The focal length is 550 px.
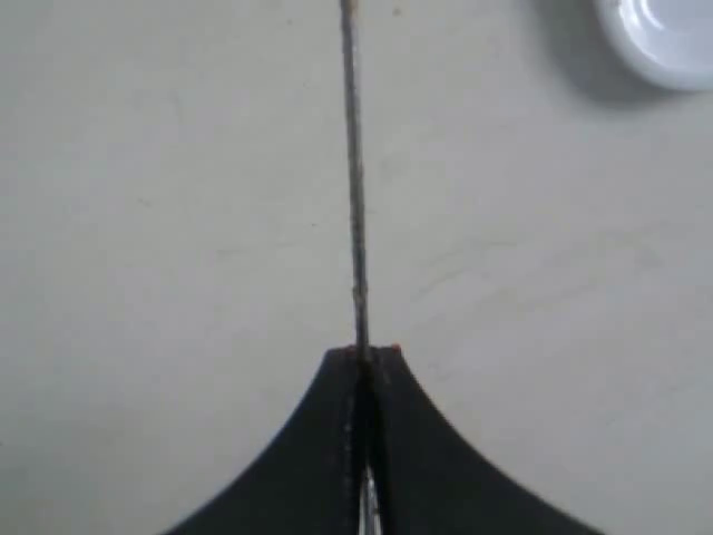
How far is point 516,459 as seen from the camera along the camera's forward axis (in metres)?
0.199

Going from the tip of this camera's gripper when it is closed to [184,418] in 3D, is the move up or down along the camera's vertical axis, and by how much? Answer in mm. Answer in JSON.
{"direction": "down", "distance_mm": 29}

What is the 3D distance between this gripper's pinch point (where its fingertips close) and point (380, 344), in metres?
0.072

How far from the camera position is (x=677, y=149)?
0.603ft

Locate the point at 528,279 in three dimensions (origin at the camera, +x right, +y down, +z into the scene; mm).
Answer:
(60, 12, 189)

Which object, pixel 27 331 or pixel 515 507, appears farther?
pixel 27 331

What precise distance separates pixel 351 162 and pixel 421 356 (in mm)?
72

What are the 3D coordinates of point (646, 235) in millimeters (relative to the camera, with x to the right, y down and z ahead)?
(99, -2, 188)

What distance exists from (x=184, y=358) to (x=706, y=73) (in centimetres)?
19.3

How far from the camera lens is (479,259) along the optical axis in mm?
187

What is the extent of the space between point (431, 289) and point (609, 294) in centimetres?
6.2

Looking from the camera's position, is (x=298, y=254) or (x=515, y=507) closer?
(x=515, y=507)

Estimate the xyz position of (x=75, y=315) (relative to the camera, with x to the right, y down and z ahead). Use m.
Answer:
(-0.094, 0.024, 0.186)

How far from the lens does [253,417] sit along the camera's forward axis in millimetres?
193

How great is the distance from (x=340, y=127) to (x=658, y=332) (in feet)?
0.431

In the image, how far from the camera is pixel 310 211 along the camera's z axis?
0.601 feet

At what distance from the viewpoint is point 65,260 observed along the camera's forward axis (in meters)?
0.183

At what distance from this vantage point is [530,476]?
0.200 meters

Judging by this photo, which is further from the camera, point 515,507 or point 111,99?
point 111,99

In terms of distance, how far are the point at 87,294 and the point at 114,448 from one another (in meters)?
0.055

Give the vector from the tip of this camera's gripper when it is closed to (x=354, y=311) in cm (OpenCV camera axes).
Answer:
(-0.2, -0.8, 6.9)

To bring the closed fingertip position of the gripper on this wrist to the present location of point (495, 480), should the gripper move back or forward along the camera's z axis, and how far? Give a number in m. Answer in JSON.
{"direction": "back", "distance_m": 0.051}

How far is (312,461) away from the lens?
74 mm

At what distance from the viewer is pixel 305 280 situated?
18.7 cm
